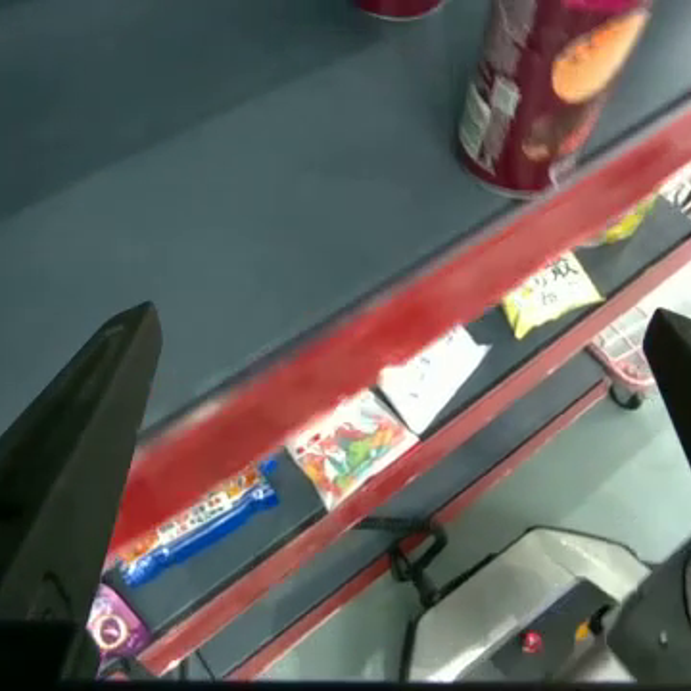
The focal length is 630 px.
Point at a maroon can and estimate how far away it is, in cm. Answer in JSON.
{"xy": [559, 41], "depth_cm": 25.9}
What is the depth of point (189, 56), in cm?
37.0
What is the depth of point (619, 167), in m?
0.349
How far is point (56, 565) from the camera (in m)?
0.082
